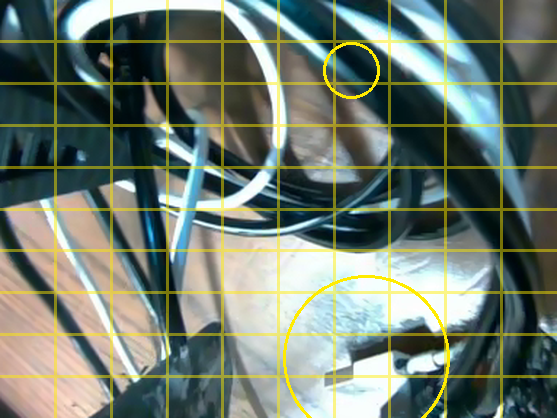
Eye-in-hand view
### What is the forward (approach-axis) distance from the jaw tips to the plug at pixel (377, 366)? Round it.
about 3 centimetres

